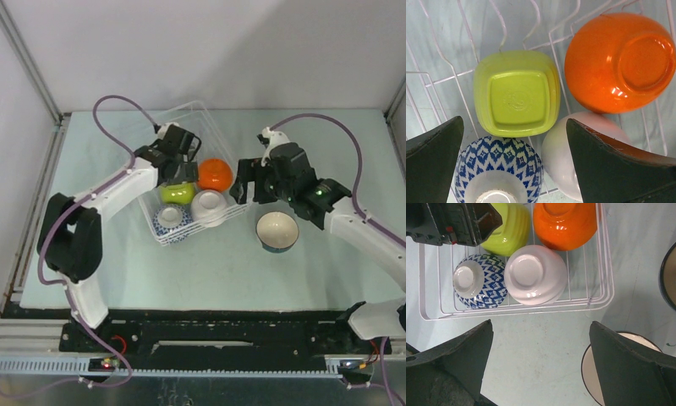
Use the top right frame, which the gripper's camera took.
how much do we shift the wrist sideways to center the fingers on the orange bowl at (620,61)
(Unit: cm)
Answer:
right 10
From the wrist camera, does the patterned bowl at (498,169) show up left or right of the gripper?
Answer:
left
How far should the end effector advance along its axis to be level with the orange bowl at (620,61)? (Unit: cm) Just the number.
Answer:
5
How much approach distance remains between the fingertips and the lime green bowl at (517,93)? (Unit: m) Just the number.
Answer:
0.04
